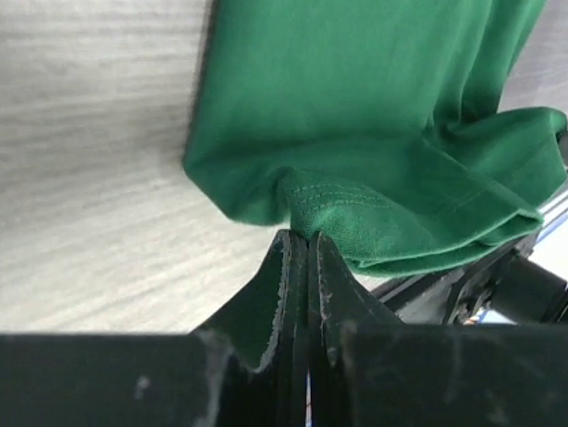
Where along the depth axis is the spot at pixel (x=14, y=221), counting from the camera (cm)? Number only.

13.9

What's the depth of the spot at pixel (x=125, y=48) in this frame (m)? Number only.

0.136

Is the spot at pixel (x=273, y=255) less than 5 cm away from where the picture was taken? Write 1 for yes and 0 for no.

0

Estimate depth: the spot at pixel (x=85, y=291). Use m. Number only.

0.167

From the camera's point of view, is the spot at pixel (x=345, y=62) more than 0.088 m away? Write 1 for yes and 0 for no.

1

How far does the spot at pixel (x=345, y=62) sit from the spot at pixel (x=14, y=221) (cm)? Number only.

12.1

